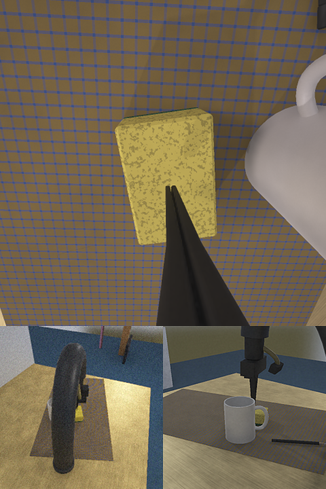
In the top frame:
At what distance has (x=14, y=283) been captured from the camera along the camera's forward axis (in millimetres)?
215

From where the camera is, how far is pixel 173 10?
5.34 inches

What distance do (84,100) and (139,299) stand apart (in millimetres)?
219

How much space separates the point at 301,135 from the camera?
0.414ft

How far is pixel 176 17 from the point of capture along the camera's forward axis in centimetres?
13.7

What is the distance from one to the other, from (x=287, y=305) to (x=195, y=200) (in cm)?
21.5

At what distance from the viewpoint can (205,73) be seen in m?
0.15

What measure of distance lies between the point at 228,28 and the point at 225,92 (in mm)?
41

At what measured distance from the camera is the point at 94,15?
0.13 metres

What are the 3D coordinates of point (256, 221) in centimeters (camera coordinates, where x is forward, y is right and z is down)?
(20.1, 8.9, 5.6)

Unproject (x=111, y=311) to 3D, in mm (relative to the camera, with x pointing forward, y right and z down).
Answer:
(237, -60, 173)

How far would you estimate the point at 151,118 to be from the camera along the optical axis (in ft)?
0.44

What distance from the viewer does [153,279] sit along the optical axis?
0.730 feet

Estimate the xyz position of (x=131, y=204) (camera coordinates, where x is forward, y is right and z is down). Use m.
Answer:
(0.144, -0.022, 0.029)

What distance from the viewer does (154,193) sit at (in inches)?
5.51

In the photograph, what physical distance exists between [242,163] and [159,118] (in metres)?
0.09

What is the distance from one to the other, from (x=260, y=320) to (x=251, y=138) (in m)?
0.23
